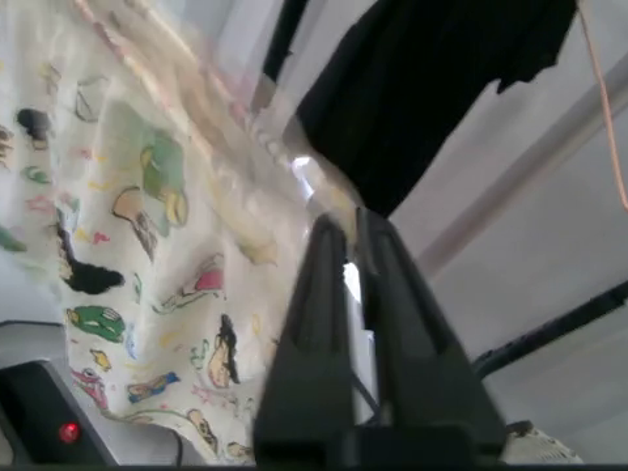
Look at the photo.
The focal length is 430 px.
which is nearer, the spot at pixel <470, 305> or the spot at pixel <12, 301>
The spot at pixel <12, 301>

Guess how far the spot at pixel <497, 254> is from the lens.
1.098 meters

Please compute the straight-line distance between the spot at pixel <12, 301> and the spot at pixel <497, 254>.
1.160 meters

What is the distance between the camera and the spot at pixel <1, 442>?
0.424 meters

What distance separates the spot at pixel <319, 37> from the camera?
1.332 meters

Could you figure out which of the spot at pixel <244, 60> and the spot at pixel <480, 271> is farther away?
The spot at pixel <244, 60>

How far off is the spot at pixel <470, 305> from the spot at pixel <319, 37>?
0.931 meters

